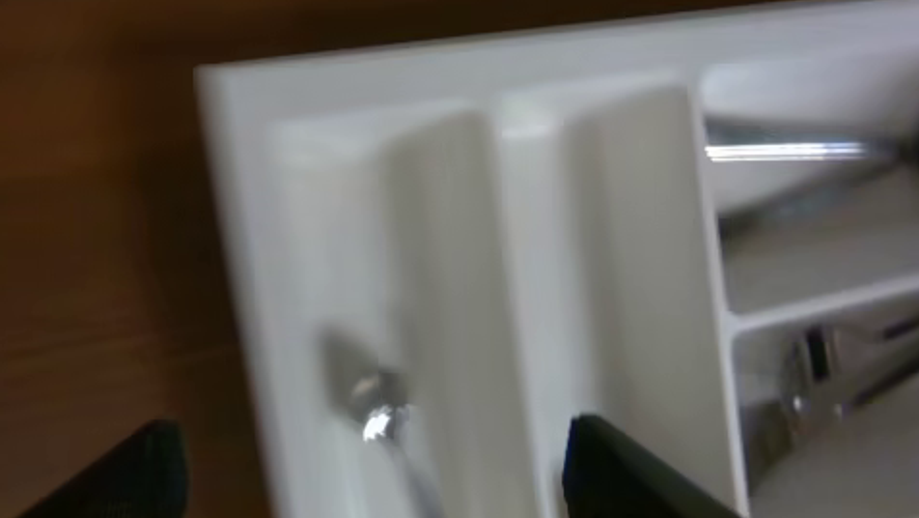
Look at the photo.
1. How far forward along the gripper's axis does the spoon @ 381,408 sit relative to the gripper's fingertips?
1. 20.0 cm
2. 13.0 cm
2.
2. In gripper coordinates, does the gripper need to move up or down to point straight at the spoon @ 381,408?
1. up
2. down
2.
